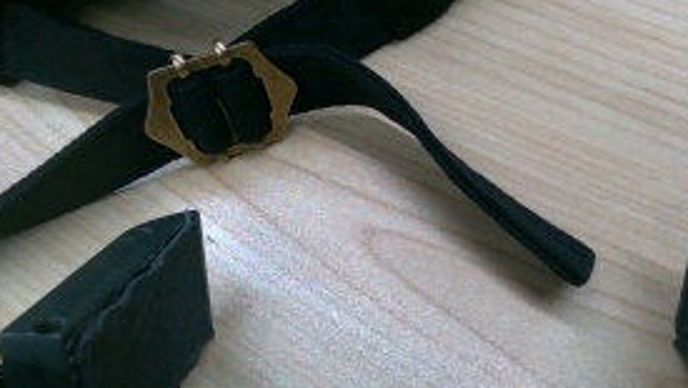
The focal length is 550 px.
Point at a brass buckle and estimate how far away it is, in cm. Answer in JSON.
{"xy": [163, 133], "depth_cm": 10.5}
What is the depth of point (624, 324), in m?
0.10
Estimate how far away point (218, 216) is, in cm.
10.9
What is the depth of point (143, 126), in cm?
10.3
